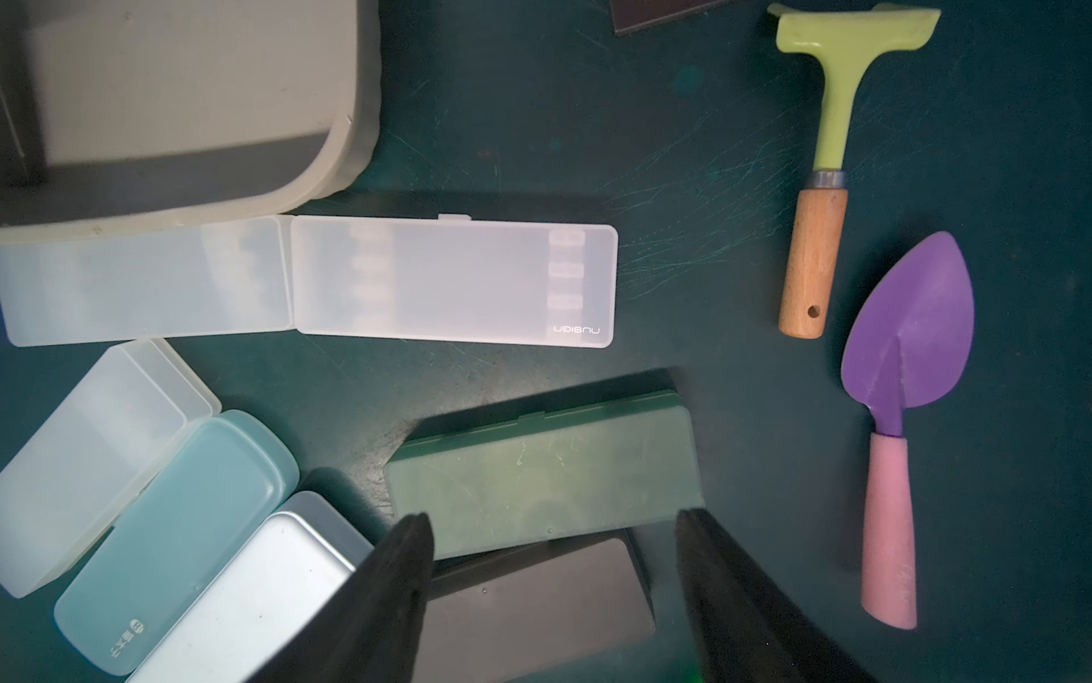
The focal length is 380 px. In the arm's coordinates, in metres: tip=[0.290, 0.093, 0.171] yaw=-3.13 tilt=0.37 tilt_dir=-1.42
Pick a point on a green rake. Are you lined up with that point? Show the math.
Green rake: pixel (813, 254)
Where the gripper would land: (565, 387)
Gap right in the picture ≈ 0.139 m
Gap up in the picture ≈ 0.080 m
Picture right, in the arm's axes = (cos(yaw), sin(yaw)) = (cos(-3.13), sin(-3.13)) = (-1.000, -0.012)
Picture up, in the arm's axes = (-sin(yaw), cos(yaw)) = (0.012, -1.000)
Move = gap right × picture right + gap up × picture up = 0.139 × (-1.000, -0.012) + 0.080 × (0.012, -1.000) = (-0.138, -0.082) m
New position = tip + move = (0.290, 0.093) + (-0.138, -0.082) = (0.152, 0.011) m
Distance to move = √((-0.138)² + (-0.082)²) = 0.161 m
Lined up (within 0.02 m)? 0.161 ≥ 0.02, so no
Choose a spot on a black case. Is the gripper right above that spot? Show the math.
Black case: pixel (531, 603)
Where the gripper would land: (565, 387)
Gap right in the picture ≈ -0.022 m
Gap up in the picture ≈ -0.133 m
Picture right, in the arm's axes = (cos(yaw), sin(yaw)) = (cos(-3.13), sin(-3.13)) = (-1.000, -0.012)
Picture up, in the arm's axes = (-sin(yaw), cos(yaw)) = (0.012, -1.000)
Move = gap right × picture right + gap up × picture up = -0.022 × (-1.000, -0.012) + (-0.133) × (0.012, -1.000) = (0.020, 0.133) m
New position = tip + move = (0.290, 0.093) + (0.020, 0.133) = (0.310, 0.226) m
Distance to move = √(0.020² + 0.133²) = 0.134 m
Lined up (within 0.02 m)? 0.134 ≥ 0.02, so no
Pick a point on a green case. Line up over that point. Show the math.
Green case: pixel (542, 478)
Where the gripper would land: (565, 387)
Gap right in the picture ≈ -0.014 m
Gap up in the picture ≈ -0.049 m
Picture right, in the arm's axes = (cos(yaw), sin(yaw)) = (cos(-3.13), sin(-3.13)) = (-1.000, -0.012)
Picture up, in the arm's axes = (-sin(yaw), cos(yaw)) = (0.012, -1.000)
Move = gap right × picture right + gap up × picture up = -0.014 × (-1.000, -0.012) + (-0.049) × (0.012, -1.000) = (0.013, 0.049) m
New position = tip + move = (0.290, 0.093) + (0.013, 0.049) = (0.303, 0.142) m
Distance to move = √(0.013² + 0.049²) = 0.051 m
Already lined up (within 0.02 m)? 0.051 ≥ 0.02, so no
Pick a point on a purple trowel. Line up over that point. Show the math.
Purple trowel: pixel (910, 330)
Where the gripper would land: (565, 387)
Gap right in the picture ≈ 0.211 m
Gap up in the picture ≈ 0.039 m
Picture right, in the arm's axes = (cos(yaw), sin(yaw)) = (cos(-3.13), sin(-3.13)) = (-1.000, -0.012)
Picture up, in the arm's axes = (-sin(yaw), cos(yaw)) = (0.012, -1.000)
Move = gap right × picture right + gap up × picture up = 0.211 × (-1.000, -0.012) + 0.039 × (0.012, -1.000) = (-0.211, -0.042) m
New position = tip + move = (0.290, 0.093) + (-0.211, -0.042) = (0.079, 0.051) m
Distance to move = √((-0.211)² + (-0.042)²) = 0.215 m
Already lined up (within 0.02 m)? 0.215 ≥ 0.02, so no
